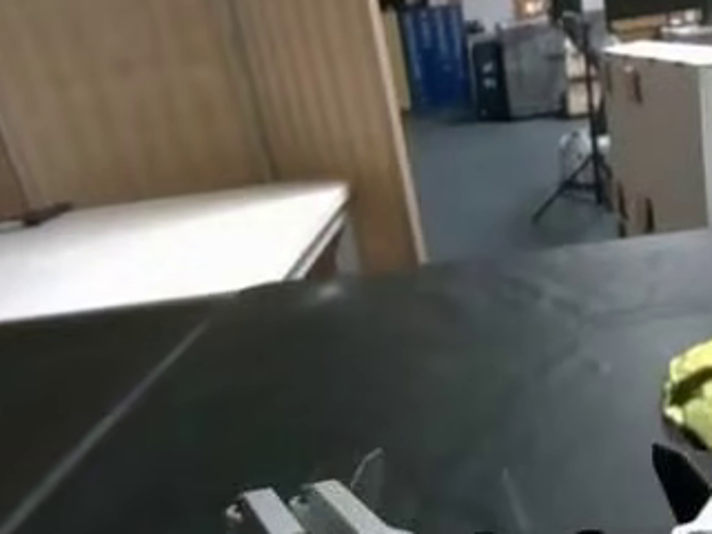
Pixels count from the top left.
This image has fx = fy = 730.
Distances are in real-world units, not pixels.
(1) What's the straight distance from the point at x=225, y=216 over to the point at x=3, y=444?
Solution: 0.70m.
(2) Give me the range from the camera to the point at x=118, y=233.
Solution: 1.26m.
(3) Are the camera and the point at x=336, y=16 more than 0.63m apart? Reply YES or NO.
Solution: YES.
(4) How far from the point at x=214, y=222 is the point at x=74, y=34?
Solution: 0.61m.
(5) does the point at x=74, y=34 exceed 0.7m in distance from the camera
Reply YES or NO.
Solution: YES.
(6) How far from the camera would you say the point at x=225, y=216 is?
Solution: 1.26m.
